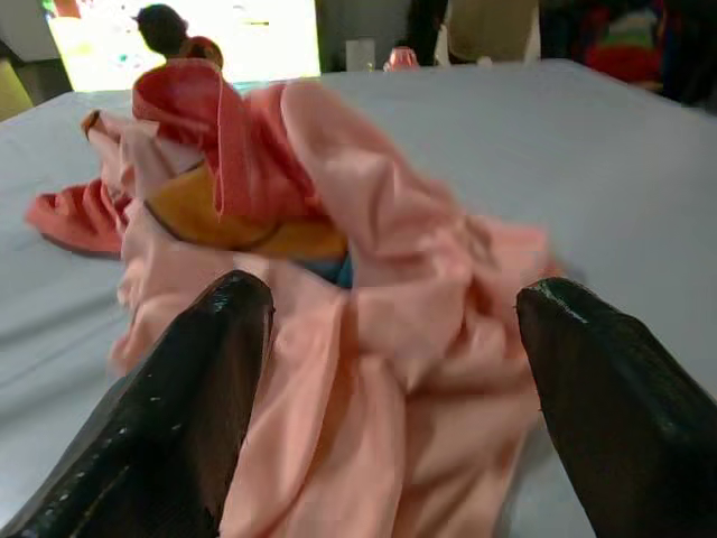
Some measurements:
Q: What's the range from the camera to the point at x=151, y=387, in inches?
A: The point at x=151, y=387 sits about 2.4 in away.
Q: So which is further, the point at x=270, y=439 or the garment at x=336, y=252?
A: The garment at x=336, y=252, by depth.
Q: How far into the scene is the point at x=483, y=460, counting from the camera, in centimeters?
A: Depth: 13.4 cm.
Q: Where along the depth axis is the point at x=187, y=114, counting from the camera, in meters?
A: It's 0.193 m away.
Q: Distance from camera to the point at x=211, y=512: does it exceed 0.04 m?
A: yes
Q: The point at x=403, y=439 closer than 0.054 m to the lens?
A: no
